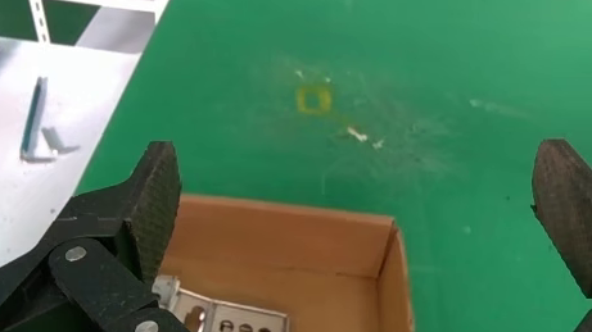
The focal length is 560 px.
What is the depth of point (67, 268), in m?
0.103
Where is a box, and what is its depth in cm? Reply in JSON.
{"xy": [304, 262], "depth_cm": 36.3}
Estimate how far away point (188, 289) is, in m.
0.346
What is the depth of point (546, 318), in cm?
36.9
